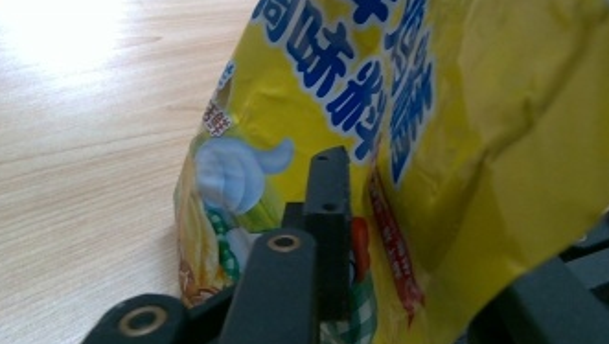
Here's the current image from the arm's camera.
Input: How far does the camera sit from the bag near [460, 111]? In inches, please.
Output: I'd estimate 2.3 inches.
Input: From the camera, how far is the spot at pixel [383, 313]? In inches, please.
Output: Roughly 3.2 inches from the viewpoint.
Input: Looking at this photo, what's the depth of the spot at pixel [256, 37]? In inches, please.
Output: The camera is 4.4 inches from the spot at pixel [256, 37].
Input: Let me know the depth of the spot at pixel [8, 175]. In inches, please.
Output: The depth is 7.1 inches.
